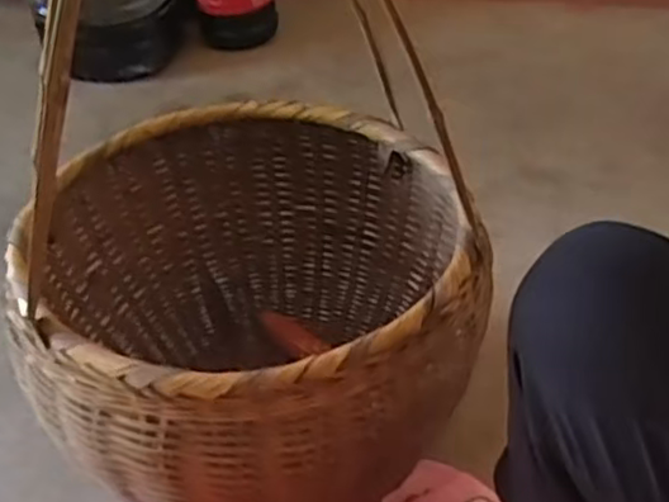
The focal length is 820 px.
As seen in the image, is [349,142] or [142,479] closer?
[142,479]

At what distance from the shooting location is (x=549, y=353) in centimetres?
42.8

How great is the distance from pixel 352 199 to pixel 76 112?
2.180 ft

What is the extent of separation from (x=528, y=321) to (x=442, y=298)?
0.622 feet

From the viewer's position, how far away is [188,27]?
1561mm

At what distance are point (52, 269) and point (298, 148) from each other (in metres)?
0.28

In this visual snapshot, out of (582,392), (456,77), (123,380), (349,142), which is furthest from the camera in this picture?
(456,77)

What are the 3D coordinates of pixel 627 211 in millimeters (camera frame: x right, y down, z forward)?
(407, -56, 1118)

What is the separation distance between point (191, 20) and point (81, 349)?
1.10m

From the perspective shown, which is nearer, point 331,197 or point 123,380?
point 123,380

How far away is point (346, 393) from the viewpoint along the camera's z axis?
580 millimetres

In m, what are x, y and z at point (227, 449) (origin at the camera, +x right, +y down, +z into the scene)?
(-0.074, 0.137, 0.588)

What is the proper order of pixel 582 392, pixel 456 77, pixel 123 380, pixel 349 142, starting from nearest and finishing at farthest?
pixel 582 392 → pixel 123 380 → pixel 349 142 → pixel 456 77

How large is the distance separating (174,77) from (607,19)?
2.837ft

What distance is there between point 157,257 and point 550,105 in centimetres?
72.8

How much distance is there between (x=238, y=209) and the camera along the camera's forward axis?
0.94 m

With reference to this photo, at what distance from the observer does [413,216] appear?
880 mm

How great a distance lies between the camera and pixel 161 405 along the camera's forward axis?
22.58 inches

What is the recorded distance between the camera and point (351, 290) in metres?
0.96

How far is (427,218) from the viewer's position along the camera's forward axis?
0.87 metres

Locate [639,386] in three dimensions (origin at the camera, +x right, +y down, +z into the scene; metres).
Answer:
(0.156, 0.068, 0.418)

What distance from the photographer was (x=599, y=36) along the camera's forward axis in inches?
60.45

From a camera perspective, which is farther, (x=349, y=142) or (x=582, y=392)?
(x=349, y=142)
